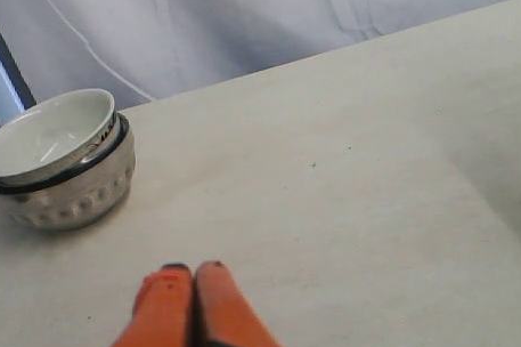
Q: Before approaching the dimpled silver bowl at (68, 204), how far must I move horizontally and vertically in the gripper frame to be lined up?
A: Shift 3.9 inches left and 5.1 inches down.
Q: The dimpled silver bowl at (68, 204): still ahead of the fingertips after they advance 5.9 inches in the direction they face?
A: yes
